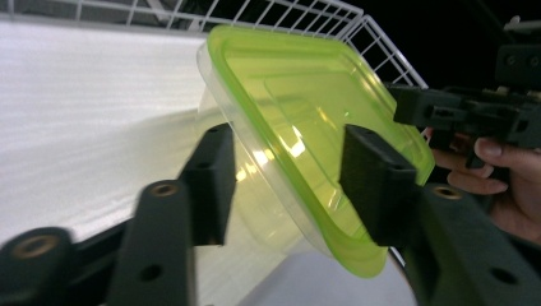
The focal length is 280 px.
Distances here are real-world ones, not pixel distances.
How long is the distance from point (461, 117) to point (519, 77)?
89mm

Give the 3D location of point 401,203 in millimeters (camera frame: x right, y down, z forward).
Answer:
(36, 14, 77)

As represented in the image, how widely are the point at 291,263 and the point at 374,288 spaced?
182mm

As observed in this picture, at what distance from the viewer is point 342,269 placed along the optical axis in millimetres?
443

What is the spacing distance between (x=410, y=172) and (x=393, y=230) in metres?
0.019

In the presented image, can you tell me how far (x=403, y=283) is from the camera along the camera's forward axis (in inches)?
20.56

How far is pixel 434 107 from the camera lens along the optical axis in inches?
7.68

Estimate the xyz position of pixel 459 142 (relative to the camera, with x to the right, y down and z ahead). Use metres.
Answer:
(0.175, -0.010, 0.253)

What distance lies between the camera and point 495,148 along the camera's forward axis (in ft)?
0.698

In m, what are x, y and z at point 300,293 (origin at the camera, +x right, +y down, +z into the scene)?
(0.040, 0.190, 0.372)

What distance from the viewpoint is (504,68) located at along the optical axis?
0.804 feet

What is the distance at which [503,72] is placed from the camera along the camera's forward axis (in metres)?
0.247

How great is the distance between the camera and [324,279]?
41.0cm

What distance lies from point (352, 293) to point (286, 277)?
13.3 centimetres

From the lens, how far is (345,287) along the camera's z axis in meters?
0.427

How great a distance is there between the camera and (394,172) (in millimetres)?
74
